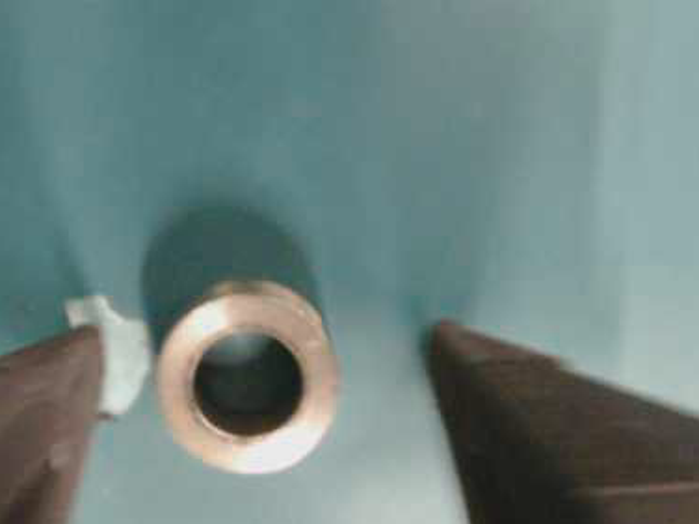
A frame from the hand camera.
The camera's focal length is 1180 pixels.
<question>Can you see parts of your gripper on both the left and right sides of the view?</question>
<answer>Yes, on both sides</answer>
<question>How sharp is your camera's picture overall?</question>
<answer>Rather blurry and low resolution</answer>
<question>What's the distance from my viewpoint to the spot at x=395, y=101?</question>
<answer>Around 17.2 cm.</answer>
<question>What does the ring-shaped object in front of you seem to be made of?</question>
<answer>Shiny metal, possibly copper or brass</answer>
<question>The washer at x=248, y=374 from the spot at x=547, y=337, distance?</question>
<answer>Around 4.6 cm.</answer>
